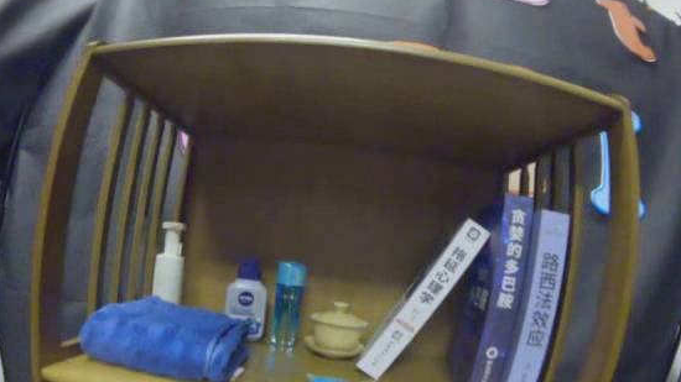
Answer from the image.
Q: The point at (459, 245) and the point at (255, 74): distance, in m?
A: 0.318 meters
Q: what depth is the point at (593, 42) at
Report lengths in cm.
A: About 82.7 centimeters from the camera.
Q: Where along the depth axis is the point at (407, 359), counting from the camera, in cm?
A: It's 54.9 centimeters away.
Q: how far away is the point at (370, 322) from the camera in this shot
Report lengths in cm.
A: Its depth is about 61.7 centimeters.
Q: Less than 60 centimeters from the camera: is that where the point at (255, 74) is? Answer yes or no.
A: yes
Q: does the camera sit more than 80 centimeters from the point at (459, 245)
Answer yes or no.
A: no
